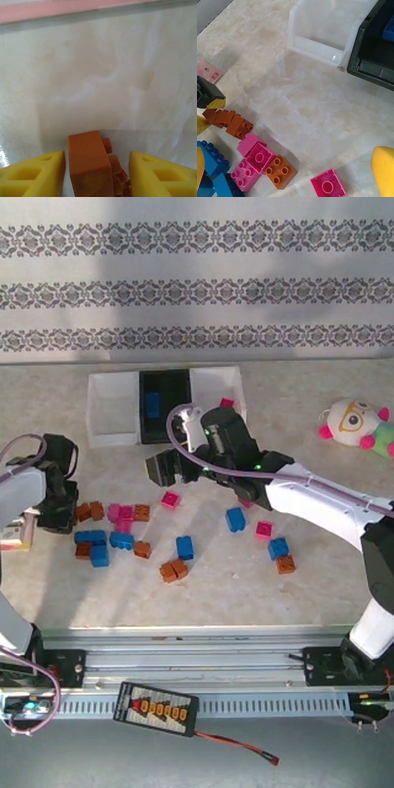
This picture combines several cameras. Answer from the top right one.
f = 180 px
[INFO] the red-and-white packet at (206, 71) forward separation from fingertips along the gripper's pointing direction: 33.2 centimeters
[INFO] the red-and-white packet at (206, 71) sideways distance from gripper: 18.7 centimeters to the left
